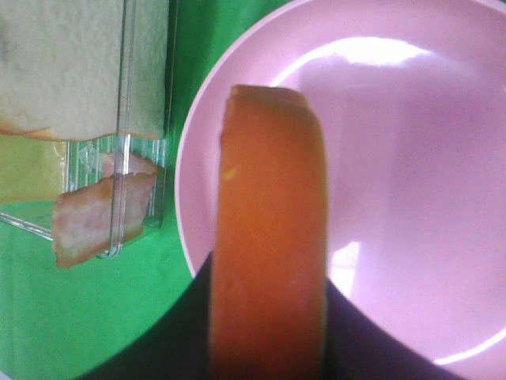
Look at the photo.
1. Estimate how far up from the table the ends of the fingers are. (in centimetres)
The tool tip's height over the table is 10.2 centimeters.
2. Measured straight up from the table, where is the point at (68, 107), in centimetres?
Relative to the table, the height of the point at (68, 107) is 7.7 centimeters.
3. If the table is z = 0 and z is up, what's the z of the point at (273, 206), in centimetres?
Measured up from the table, the point at (273, 206) is at 14.5 centimeters.
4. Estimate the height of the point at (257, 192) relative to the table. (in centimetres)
Relative to the table, the height of the point at (257, 192) is 14.6 centimeters.
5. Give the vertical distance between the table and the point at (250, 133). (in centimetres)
Relative to the table, the height of the point at (250, 133) is 14.3 centimeters.
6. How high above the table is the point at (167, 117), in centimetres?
The point at (167, 117) is 0.0 centimeters above the table.
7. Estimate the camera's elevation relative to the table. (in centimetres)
The lens's height over the table is 20.6 centimeters.
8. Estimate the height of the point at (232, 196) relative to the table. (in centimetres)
Relative to the table, the height of the point at (232, 196) is 14.8 centimeters.
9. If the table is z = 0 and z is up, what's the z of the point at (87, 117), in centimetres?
Measured up from the table, the point at (87, 117) is at 6.5 centimeters.
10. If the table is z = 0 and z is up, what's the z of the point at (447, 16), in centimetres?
Relative to the table, the height of the point at (447, 16) is 2.1 centimeters.
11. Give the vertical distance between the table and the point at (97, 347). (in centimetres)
The point at (97, 347) is 0.0 centimeters above the table.
